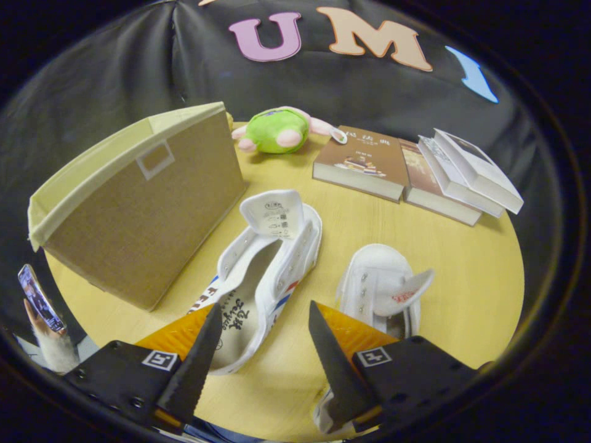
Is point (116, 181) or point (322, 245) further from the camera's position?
point (322, 245)

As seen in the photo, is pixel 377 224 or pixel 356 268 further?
pixel 377 224

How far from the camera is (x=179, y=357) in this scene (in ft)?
0.191

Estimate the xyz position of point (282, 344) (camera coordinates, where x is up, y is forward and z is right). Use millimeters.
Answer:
(-137, 163, -8)

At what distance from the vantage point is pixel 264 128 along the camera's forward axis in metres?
0.345

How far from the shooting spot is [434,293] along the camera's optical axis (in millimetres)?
196

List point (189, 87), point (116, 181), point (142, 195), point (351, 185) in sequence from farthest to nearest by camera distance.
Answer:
point (189, 87), point (351, 185), point (142, 195), point (116, 181)

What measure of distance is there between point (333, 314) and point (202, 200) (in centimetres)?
20.5

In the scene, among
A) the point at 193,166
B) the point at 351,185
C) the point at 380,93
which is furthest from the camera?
the point at 380,93

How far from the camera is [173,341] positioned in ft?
0.242

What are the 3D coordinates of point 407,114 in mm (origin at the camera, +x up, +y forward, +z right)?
(437, 537, 417)

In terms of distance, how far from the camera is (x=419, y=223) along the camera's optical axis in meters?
0.284

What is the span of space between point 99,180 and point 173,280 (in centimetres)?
16.5

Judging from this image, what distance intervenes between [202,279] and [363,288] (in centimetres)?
17.7

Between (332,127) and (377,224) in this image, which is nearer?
(377,224)

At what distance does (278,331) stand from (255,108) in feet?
2.904

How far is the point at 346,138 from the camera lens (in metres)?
0.399

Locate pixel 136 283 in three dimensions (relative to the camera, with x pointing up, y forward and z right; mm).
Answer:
(-72, 148, -159)

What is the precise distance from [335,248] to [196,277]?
17.6 centimetres

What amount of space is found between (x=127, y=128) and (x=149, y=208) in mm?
246

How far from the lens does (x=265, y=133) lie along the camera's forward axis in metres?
0.347

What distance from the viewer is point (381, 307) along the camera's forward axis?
0.131 m

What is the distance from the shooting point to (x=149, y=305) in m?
0.167
